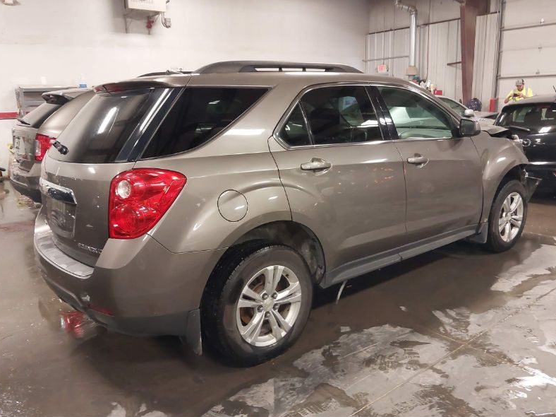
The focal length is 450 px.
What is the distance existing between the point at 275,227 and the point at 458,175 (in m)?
1.69

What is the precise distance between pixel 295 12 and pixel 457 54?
4.82m

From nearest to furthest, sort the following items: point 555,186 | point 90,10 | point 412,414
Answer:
point 412,414, point 555,186, point 90,10

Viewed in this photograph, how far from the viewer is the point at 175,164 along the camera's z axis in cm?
212

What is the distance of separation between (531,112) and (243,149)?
17.8ft

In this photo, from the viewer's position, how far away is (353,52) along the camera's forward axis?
1490 cm

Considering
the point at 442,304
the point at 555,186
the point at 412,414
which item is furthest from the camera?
the point at 555,186

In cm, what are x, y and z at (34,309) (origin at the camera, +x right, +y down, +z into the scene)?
(-177, 73, 328)

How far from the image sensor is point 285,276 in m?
2.53

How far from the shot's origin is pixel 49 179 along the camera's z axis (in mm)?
2504

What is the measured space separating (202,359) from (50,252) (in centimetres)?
103

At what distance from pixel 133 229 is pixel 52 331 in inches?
55.7

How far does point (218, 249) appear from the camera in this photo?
2.18 m

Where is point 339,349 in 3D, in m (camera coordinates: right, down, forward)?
(0.36, 0.83, 2.64)

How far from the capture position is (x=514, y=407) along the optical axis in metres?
2.13

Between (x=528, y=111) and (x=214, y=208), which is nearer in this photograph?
(x=214, y=208)

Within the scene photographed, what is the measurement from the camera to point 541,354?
100 inches

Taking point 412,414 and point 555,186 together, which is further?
point 555,186

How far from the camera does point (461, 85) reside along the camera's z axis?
1290cm

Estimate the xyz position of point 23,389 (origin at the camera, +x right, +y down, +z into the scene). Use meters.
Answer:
(-1.33, 0.95, 2.35)

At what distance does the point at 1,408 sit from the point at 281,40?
479 inches

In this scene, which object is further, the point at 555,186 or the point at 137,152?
the point at 555,186

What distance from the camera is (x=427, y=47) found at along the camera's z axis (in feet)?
44.9
